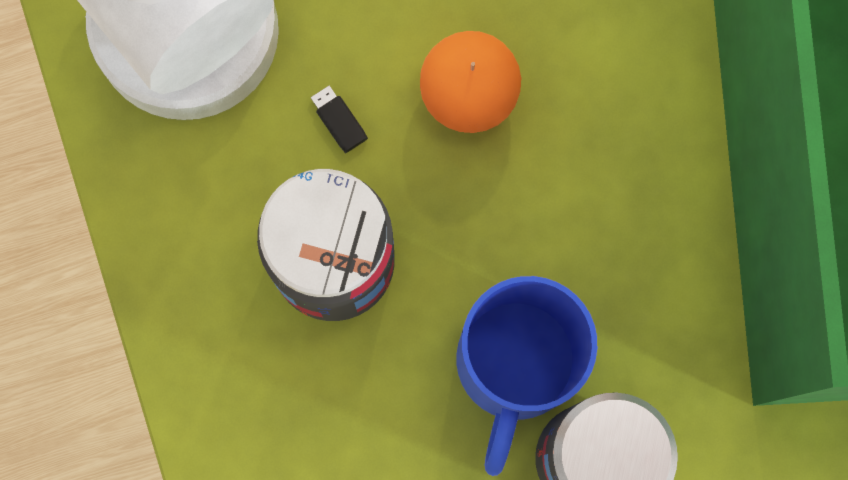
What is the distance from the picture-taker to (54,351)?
151.6 centimetres

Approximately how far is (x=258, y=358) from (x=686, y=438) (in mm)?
268

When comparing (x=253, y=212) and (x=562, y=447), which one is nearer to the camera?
(x=562, y=447)

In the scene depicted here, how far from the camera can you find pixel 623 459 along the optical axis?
0.751 metres

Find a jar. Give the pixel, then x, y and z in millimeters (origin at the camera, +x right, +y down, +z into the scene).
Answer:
(327, 244), at (-53, 2, 781)

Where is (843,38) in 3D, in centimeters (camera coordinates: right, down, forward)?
(27.0, -13.0, 91.5)

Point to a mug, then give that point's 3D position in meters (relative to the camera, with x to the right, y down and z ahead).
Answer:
[524, 354], at (0.062, 0.071, 0.878)

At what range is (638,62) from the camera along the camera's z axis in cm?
91.4

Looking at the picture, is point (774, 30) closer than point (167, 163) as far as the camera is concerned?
Yes

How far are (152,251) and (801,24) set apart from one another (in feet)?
1.358

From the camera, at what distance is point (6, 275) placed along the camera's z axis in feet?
5.018

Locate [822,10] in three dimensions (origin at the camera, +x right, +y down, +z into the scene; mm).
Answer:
(257, -148, 918)

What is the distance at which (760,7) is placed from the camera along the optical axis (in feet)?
2.648

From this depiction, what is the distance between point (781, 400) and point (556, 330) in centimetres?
14.2

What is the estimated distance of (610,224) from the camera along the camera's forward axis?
0.896 metres

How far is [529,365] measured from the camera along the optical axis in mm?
877

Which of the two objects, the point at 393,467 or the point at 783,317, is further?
the point at 393,467

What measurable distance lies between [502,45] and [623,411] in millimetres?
246

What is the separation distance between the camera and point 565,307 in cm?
82.2
